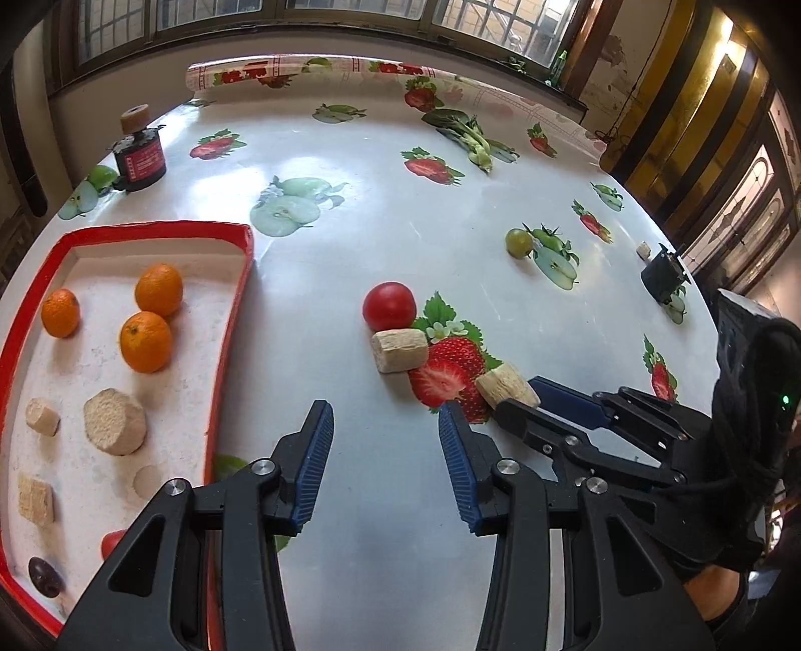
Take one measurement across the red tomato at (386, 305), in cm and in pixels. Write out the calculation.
True span ≈ 3.2 cm
Edge pixels: (362, 309), (415, 302)
Span in the image = √((415 - 362)² + (309 - 302)²) = 53 px
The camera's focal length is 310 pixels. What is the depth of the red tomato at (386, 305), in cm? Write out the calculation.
Depth = focal length · true span / span in the image = 310 · 3.2 / 53 = 18.7 cm
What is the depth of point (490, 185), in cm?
34.0
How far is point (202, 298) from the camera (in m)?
0.181
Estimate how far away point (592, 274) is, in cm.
29.5
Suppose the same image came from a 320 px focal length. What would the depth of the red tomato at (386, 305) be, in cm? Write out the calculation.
Depth = focal length · true span / span in the image = 320 · 3.2 / 53 = 19.3 cm
